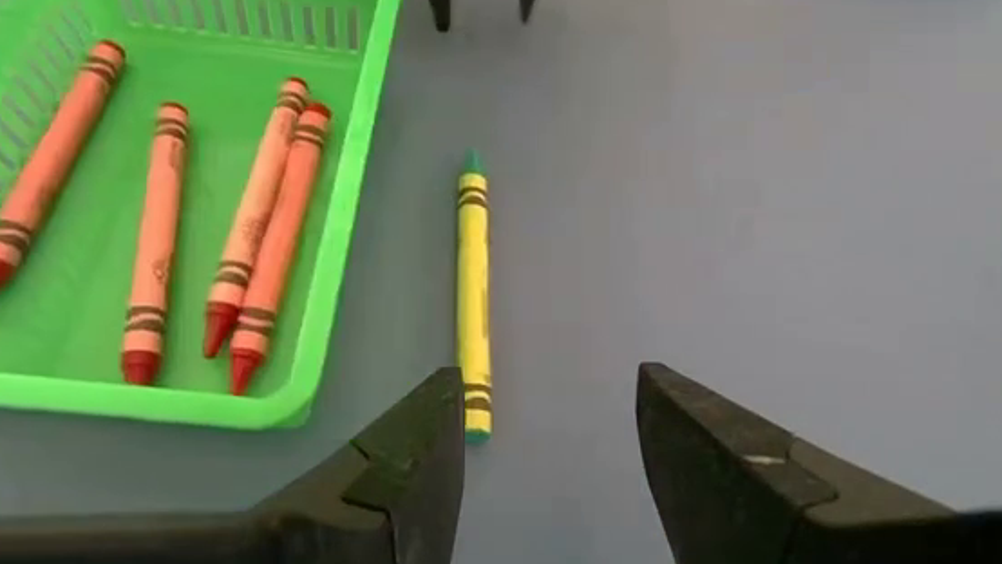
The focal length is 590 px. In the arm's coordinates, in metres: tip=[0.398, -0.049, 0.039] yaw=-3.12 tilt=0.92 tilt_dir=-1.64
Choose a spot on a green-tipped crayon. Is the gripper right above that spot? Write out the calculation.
Green-tipped crayon: at (474, 302)
Spot straight below the gripper: (516, 459)
Error right in the picture ≈ -0.012 m
Error up in the picture ≈ 0.036 m
Picture right, in the arm's axes = (cos(yaw), sin(yaw)) = (cos(-3.12), sin(-3.12)) = (-1.000, -0.022)
Picture up, in the arm's axes = (-sin(yaw), cos(yaw)) = (0.022, -1.000)
Move = error right · picture right + error up · picture up = -0.012 · (-1.000, -0.022) + 0.036 · (0.022, -1.000) = (0.013, -0.036) m
Target = tip + move = (0.398, -0.049) + (0.013, -0.036) = (0.411, -0.085) m
Length of the move = √(0.013² + (-0.036)²) = 0.038 m
Lined up (within 0.02 m)? 0.038 ≥ 0.02, so no
